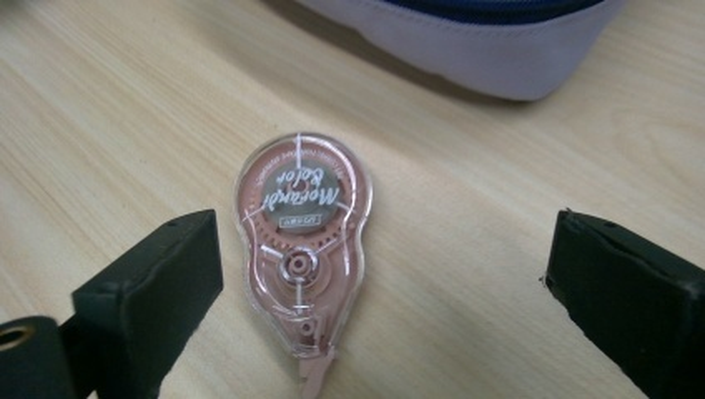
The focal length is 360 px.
Depth difference? pixel (704, 147) vs. pixel (379, 383). Measure in m.
=> 0.030m.
Depth difference? pixel (391, 138) vs. pixel (386, 373). Measure in m.
=> 0.038m.
Pixel (301, 368) from pixel (379, 383), distance (m)?
=> 0.026m.
